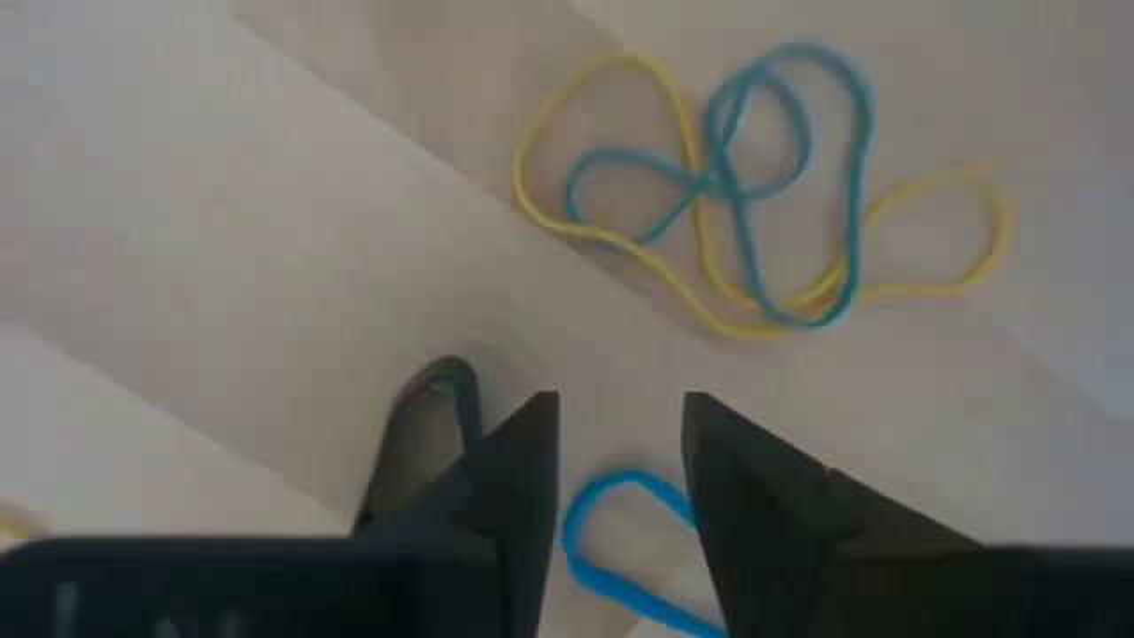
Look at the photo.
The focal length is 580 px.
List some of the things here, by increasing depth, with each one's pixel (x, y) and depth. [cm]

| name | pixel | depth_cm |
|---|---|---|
| blue rubber band | [722, 112] | 14.3 |
| black rubber band | [456, 373] | 15.0 |

